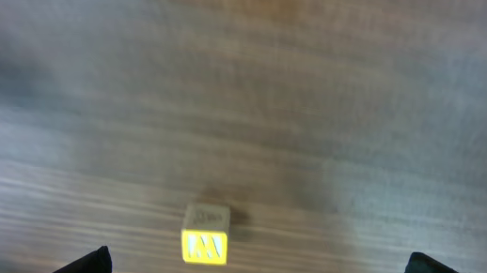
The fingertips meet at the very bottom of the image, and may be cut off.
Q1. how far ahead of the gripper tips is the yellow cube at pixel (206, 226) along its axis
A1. 9.3 centimetres more.

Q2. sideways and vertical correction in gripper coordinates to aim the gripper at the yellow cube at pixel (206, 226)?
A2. It's 3.5 centimetres left and 5.7 centimetres down in the gripper's frame.

